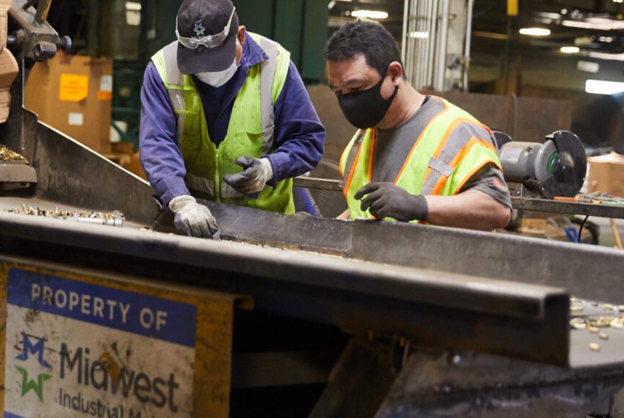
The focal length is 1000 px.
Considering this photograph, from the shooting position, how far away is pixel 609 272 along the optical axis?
227 cm

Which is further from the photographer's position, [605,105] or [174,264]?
[605,105]

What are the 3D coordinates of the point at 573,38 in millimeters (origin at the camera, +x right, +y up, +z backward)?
(5349, 3496, -20347)

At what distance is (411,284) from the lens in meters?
1.54

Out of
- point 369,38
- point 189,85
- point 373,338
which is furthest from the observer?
point 189,85

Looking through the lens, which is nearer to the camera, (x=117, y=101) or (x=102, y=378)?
(x=102, y=378)

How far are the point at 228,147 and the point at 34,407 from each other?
152 centimetres

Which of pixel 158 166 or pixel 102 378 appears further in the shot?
pixel 158 166

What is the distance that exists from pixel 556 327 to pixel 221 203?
205 cm

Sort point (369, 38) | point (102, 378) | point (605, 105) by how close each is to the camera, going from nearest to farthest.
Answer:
point (102, 378)
point (369, 38)
point (605, 105)

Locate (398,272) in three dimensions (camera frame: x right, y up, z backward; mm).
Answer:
(137, -100, -1573)

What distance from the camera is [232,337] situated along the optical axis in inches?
77.6

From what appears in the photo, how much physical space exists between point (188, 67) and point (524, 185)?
142 cm

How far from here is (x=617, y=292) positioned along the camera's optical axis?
88.4 inches

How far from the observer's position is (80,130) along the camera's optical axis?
9.51m

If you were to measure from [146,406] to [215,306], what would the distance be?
0.30 m

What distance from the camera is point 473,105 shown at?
8458mm

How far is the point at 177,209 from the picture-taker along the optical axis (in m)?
3.12

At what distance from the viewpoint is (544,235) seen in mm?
8164

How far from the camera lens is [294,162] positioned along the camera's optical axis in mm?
3629

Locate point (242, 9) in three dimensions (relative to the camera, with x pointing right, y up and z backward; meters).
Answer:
(-0.74, 2.13, -10.67)

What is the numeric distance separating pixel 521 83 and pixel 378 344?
19.9 meters

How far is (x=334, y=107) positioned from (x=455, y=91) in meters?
1.28
